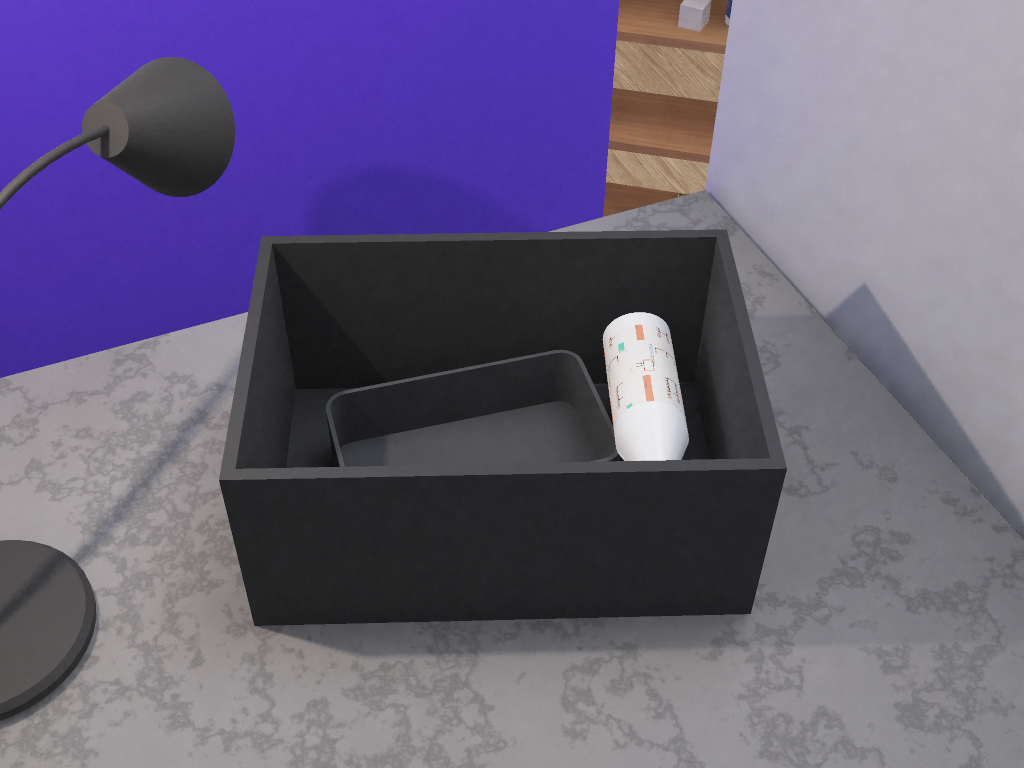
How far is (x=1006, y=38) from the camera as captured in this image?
2.900 feet

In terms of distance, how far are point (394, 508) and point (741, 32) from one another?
0.63 m

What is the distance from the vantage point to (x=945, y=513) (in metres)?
1.03

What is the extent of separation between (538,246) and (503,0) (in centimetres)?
47.2

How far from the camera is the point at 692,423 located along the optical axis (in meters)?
1.09

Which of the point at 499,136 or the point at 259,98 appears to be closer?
the point at 259,98

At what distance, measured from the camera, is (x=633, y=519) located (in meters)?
0.87

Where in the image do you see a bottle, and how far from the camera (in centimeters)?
[644, 389], 96.9 centimeters

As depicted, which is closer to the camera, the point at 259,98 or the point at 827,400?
the point at 827,400

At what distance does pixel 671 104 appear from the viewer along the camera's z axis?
206.3 cm

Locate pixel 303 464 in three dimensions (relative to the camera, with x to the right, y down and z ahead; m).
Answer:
(-0.177, 0.068, 1.056)

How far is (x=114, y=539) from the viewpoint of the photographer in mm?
1002

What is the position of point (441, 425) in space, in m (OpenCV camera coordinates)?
(-0.062, 0.036, 1.086)

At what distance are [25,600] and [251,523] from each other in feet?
0.70

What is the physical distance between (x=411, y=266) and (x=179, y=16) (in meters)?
0.42

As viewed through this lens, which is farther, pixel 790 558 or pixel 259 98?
pixel 259 98

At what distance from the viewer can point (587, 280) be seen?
1.04 m

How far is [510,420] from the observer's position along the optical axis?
3.578ft
